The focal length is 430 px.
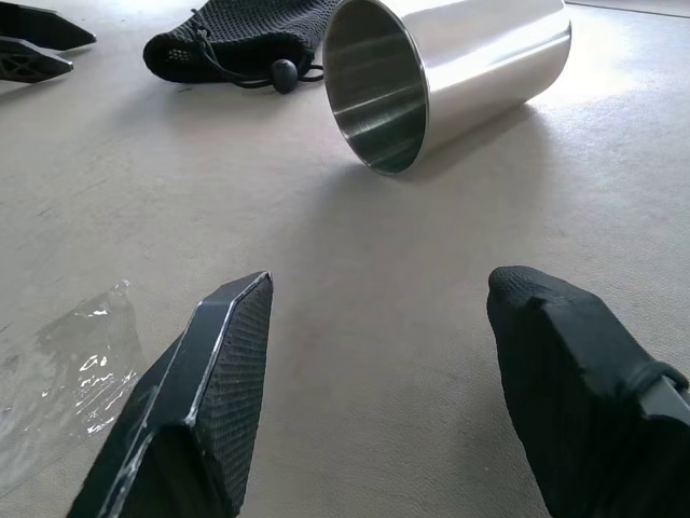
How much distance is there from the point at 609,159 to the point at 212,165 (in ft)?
0.535

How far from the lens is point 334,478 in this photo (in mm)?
91

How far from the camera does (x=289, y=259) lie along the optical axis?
0.143 m

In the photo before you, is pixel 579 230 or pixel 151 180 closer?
pixel 579 230

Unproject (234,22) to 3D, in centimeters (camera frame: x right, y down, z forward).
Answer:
(-6.7, -14.9, 26.5)

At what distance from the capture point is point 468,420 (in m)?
0.096

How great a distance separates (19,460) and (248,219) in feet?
0.322

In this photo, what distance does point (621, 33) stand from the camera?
22.6 cm

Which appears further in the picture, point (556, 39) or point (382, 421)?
point (556, 39)

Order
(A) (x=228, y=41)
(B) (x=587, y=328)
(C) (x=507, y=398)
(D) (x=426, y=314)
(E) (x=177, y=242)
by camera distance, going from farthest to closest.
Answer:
(A) (x=228, y=41) > (E) (x=177, y=242) > (D) (x=426, y=314) > (C) (x=507, y=398) > (B) (x=587, y=328)

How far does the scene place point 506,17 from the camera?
153 mm

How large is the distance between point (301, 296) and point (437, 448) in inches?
2.30

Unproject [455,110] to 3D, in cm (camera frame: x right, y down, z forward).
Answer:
(4.1, -5.3, 15.2)

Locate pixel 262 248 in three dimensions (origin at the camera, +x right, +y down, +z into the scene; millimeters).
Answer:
(-27, -4, 150)

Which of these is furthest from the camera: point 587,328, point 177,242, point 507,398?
point 177,242

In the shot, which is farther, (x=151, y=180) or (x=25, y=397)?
(x=151, y=180)

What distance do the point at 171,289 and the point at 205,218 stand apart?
37 mm

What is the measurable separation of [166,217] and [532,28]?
16.0 centimetres

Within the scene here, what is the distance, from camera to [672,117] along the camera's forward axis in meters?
0.167

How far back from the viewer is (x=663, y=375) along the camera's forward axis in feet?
0.194

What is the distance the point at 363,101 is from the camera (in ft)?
0.593

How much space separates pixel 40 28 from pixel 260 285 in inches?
14.67

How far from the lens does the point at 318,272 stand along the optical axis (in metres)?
0.136
